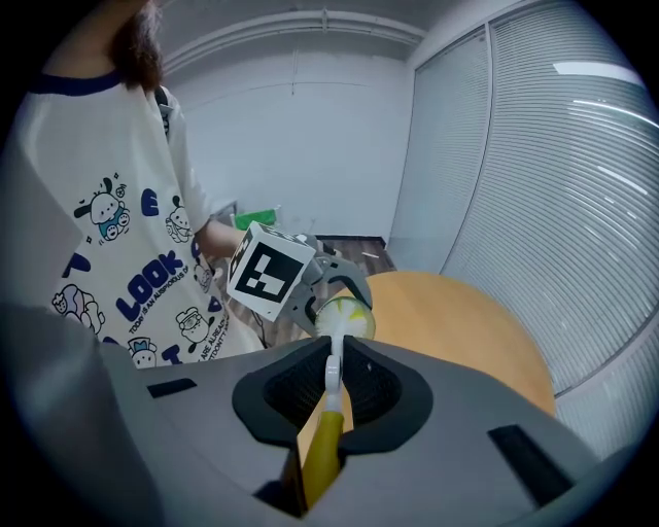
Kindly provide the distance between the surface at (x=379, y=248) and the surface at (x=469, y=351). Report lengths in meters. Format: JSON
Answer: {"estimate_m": 1.912}
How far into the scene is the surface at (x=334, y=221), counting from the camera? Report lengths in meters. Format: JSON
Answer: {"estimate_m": 2.074}
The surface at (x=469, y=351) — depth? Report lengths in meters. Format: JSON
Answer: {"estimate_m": 0.360}
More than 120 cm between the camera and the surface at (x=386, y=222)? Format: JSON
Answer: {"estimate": true}
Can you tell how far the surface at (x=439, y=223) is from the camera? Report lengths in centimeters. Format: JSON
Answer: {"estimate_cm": 107.4}
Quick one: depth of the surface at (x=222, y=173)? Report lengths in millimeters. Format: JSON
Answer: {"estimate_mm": 1692}
